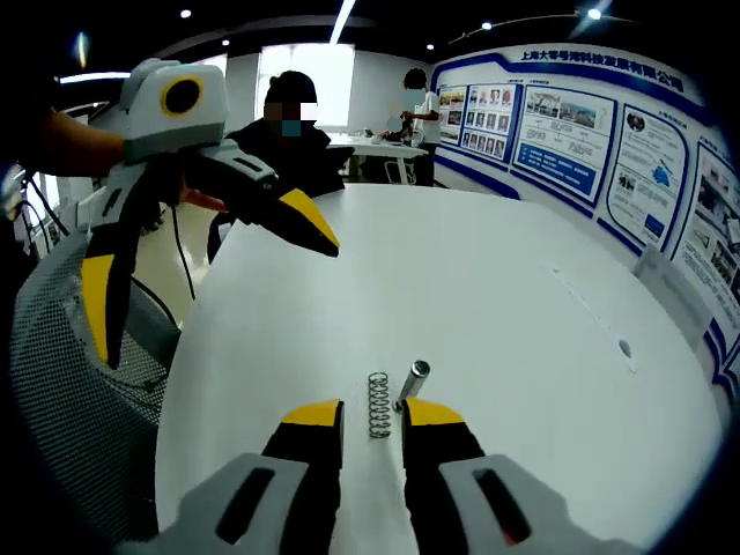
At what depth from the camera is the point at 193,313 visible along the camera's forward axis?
222mm

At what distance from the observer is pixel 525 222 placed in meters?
0.600

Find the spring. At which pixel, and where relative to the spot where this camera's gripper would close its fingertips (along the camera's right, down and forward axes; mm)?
[378, 405], offset (-1, 28, 43)

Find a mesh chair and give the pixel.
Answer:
(69, 383)

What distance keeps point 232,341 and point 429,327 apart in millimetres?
198

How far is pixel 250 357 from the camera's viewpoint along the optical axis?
0.632 ft

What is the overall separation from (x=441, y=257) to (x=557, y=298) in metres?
0.211

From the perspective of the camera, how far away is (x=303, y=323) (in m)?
0.234

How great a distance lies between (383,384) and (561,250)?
1.928 ft

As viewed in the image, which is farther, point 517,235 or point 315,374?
point 517,235

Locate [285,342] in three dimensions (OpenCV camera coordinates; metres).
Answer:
(-0.083, 0.053, 0.212)

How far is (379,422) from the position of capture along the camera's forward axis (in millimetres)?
158

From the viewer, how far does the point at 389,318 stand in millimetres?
252

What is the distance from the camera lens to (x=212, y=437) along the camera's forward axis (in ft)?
0.414

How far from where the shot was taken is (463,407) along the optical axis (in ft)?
0.573

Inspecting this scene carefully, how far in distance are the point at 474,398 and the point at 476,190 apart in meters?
3.421

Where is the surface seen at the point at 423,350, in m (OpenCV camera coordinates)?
(0.046, 0.061, 0.221)

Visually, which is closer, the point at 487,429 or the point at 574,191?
the point at 487,429

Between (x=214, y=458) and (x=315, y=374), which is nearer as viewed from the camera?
(x=214, y=458)
